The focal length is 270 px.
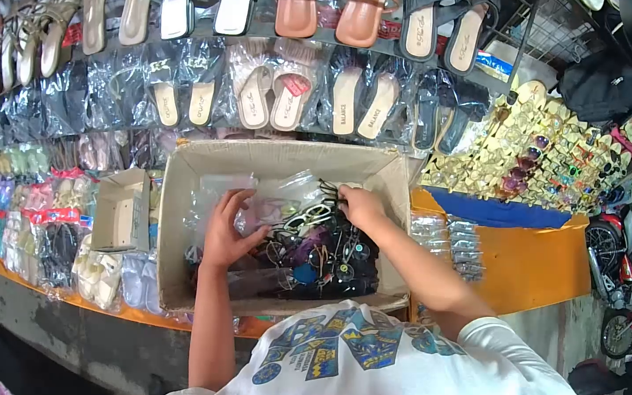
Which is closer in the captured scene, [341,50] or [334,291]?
[341,50]

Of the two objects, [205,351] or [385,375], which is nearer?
[385,375]

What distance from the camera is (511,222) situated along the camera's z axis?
3.229 feet

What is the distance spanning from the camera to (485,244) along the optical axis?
0.93 m

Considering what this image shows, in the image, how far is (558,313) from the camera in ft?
4.78

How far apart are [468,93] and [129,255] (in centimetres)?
102.2

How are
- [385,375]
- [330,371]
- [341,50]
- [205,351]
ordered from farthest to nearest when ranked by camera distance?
[341,50] > [205,351] > [330,371] > [385,375]

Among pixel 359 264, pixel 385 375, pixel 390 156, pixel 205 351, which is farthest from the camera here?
pixel 359 264

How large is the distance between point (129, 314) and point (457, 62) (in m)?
1.08

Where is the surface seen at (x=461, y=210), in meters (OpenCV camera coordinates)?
(0.572, 0.041, 0.962)

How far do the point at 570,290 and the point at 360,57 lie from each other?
1723 mm

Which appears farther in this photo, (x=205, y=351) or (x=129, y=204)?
(x=129, y=204)

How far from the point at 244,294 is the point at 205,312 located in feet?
0.53

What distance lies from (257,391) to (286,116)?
50.2 cm

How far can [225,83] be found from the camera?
1.665 ft

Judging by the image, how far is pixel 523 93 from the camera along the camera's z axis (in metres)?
0.61

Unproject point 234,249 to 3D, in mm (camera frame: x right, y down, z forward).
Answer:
(-148, 93, 471)

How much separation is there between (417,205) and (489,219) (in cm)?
37.5

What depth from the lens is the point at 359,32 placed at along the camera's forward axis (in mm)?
363

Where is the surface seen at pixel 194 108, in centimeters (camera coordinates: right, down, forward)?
(-26.9, -19.8, 53.5)

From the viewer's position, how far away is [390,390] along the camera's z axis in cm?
17.4

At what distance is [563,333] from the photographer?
4.581 ft

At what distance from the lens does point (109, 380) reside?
102.5 centimetres
